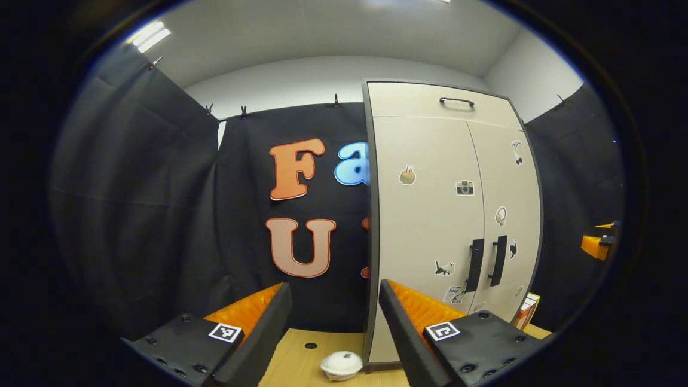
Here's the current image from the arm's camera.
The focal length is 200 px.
Prompt: How far do you reckon the pale shoe cabinet seen at (430, 218) is from point (394, 322) (cm)? Digits only.
Response: 34.7

Prompt: How far do you reckon point (400, 85) is from point (277, 171) (cm)? Digits only.
Response: 69.2

Prompt: How far do you reckon point (452, 300) is from point (486, 268) (cm)? Digits only.
Response: 12.6

Prompt: How far do you reckon point (480, 288) is from point (358, 174) (cm)? Digits only.
Response: 72.0

Prompt: Between the pale shoe cabinet seen at (430, 218) and point (394, 322), which is nearer the lens?
Response: point (394, 322)

